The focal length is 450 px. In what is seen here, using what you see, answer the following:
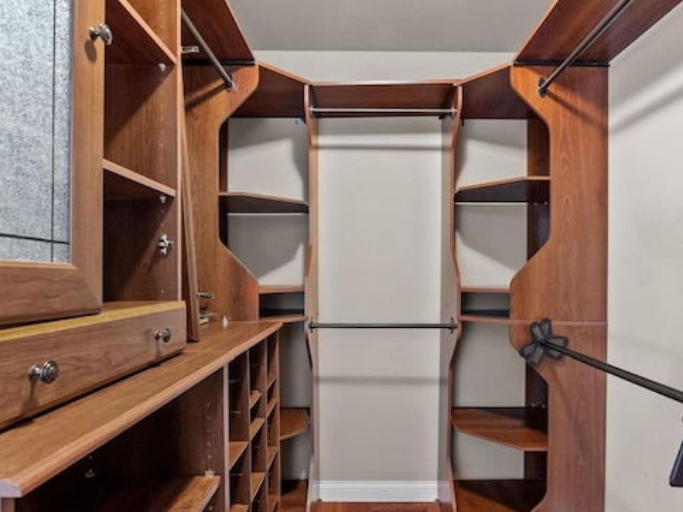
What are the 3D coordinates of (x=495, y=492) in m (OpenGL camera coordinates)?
(0.78, -1.19, -2.19)

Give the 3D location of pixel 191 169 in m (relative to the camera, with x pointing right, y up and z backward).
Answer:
(-0.63, 0.36, -1.96)

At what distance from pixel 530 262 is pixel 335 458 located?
1.48 meters

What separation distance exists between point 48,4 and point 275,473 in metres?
1.67

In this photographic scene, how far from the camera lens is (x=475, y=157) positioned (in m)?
2.41

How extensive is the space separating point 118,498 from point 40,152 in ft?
2.53

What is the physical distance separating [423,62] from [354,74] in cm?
38

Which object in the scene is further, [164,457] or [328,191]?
[328,191]

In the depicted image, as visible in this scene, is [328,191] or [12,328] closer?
[12,328]

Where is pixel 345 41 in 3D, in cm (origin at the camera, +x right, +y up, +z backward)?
(3, 110, -236)

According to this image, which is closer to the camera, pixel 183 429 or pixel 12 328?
pixel 12 328

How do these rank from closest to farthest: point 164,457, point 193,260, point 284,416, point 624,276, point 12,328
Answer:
point 12,328 → point 164,457 → point 193,260 → point 624,276 → point 284,416

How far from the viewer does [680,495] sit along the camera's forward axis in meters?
1.32

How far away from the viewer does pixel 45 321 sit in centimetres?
73

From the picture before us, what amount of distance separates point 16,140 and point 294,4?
1.73m

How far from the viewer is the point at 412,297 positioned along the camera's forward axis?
2.42 meters

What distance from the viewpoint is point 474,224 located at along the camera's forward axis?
2.38 metres

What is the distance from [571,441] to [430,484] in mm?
912

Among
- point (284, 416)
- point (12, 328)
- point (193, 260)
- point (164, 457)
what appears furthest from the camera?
point (284, 416)

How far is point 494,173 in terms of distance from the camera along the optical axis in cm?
240

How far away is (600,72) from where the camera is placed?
183cm

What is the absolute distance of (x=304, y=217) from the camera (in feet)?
8.02

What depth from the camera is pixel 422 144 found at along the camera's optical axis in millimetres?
2439
